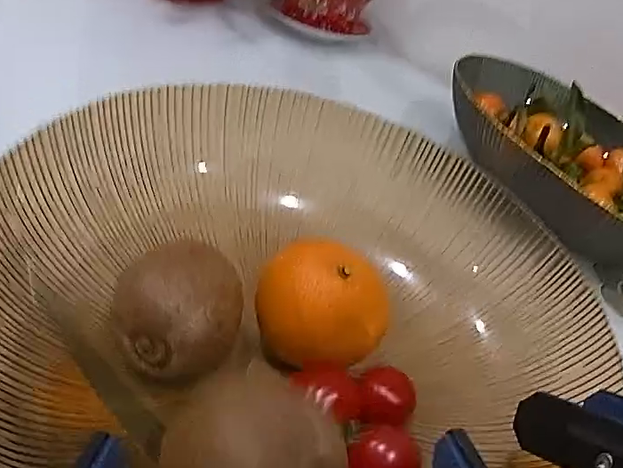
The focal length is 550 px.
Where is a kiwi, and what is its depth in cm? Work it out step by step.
Pixel: (178, 303)
Edge pixels: (115, 331), (243, 290)
Apparent size = √((243 − 115)² + (331 − 290)²) = 134 px
Actual size ≈ 5.3 cm
Depth = focal length × actual size / apparent size = 550 × 5.3 / 134 = 21.8 cm
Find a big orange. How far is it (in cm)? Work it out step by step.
Pixel: (321, 299)
Edge pixels: (255, 302), (388, 302)
Apparent size = 388 − 255 = 133 px
Actual size ≈ 5.7 cm
Depth = focal length × actual size / apparent size = 550 × 5.7 / 133 = 23.6 cm
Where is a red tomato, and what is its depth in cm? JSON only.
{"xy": [386, 460], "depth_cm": 19.6}
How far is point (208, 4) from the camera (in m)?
0.570
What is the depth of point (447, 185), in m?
0.284
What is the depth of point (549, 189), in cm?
32.2
